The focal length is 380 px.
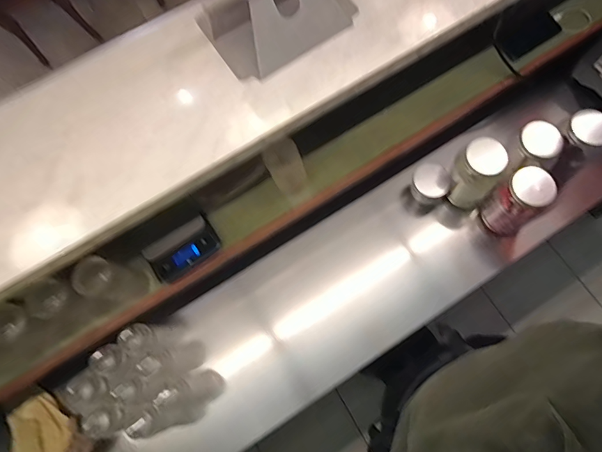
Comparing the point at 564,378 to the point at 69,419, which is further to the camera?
the point at 69,419

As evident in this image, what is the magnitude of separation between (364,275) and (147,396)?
1.239 metres

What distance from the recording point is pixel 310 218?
1442 millimetres

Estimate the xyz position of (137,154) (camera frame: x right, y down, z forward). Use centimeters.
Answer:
(-27.1, -12.2, 67.5)

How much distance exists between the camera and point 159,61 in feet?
2.467

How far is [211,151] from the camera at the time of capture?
2.158 feet

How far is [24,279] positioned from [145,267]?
237mm

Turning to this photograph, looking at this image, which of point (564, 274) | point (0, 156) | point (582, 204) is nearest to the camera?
point (0, 156)

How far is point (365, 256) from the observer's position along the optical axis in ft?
6.284

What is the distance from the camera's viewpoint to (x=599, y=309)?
176.3 cm

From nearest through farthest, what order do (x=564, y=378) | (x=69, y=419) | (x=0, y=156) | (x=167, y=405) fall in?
(x=564, y=378) → (x=0, y=156) → (x=167, y=405) → (x=69, y=419)

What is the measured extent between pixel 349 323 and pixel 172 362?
1221 mm

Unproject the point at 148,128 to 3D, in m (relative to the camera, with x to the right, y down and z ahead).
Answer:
(-0.259, -0.170, 0.687)

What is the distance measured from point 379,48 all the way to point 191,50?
354mm

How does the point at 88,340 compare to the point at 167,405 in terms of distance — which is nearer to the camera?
the point at 167,405

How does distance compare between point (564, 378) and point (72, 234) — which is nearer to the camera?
point (564, 378)

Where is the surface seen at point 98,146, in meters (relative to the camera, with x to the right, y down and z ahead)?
(-0.341, -0.138, 0.690)

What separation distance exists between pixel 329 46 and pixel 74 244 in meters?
0.532

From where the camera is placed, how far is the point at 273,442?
1835mm

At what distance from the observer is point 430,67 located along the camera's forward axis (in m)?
0.879

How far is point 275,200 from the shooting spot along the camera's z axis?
2.952 ft

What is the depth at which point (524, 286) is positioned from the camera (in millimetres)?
1972

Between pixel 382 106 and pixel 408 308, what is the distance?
4.229ft
